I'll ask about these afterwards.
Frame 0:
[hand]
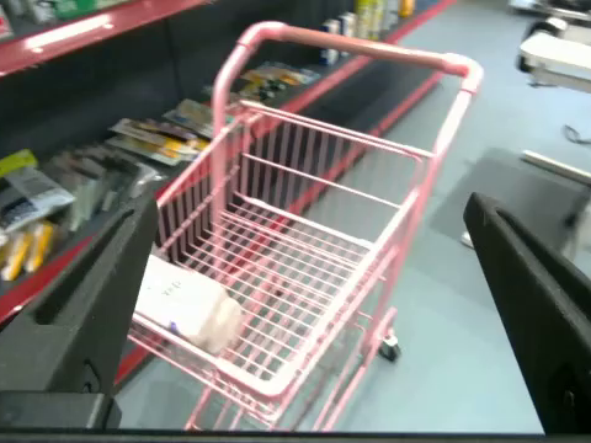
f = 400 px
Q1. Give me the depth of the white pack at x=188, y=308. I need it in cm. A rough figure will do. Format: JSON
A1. {"result_cm": 48}

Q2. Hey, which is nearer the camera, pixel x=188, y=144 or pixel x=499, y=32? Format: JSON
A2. {"result": "pixel x=188, y=144"}

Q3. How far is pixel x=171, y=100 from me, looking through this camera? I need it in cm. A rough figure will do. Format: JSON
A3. {"result_cm": 125}

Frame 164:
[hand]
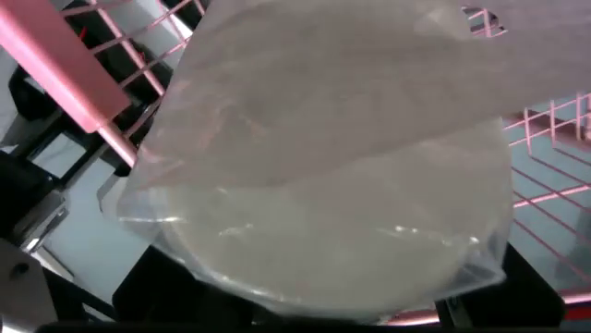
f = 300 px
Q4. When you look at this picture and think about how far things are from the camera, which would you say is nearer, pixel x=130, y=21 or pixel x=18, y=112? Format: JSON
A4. {"result": "pixel x=130, y=21"}

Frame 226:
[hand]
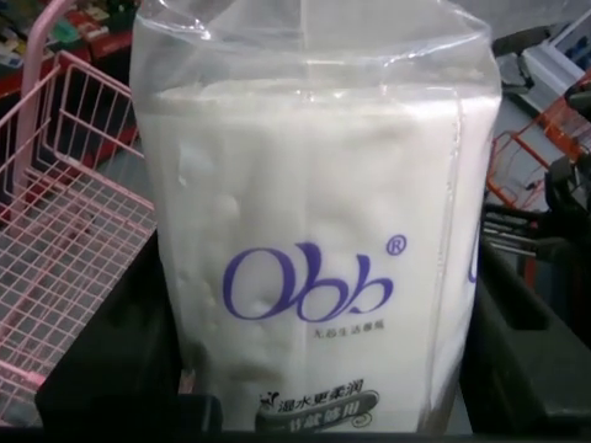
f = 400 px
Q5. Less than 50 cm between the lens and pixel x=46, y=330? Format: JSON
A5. {"result": false}

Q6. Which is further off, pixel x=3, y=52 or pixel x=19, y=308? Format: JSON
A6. {"result": "pixel x=19, y=308"}

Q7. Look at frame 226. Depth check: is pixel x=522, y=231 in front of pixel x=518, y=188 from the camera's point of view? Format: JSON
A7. {"result": true}

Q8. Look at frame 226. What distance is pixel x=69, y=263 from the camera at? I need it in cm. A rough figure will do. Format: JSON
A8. {"result_cm": 117}

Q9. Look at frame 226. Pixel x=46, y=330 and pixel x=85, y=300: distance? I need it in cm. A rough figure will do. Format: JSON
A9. {"result_cm": 12}

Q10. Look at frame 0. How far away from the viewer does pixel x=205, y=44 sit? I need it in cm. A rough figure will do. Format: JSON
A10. {"result_cm": 125}

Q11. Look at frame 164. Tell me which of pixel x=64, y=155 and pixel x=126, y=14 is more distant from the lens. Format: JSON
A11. {"result": "pixel x=64, y=155"}

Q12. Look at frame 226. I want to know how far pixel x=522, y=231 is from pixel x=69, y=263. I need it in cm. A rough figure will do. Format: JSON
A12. {"result_cm": 152}

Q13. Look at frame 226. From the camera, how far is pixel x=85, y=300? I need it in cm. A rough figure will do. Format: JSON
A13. {"result_cm": 115}

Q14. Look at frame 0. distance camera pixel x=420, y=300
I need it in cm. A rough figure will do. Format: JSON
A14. {"result_cm": 134}

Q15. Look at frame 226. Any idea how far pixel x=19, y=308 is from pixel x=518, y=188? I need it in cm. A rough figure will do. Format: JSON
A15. {"result_cm": 280}

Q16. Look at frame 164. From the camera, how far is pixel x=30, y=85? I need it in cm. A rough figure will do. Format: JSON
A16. {"result_cm": 69}

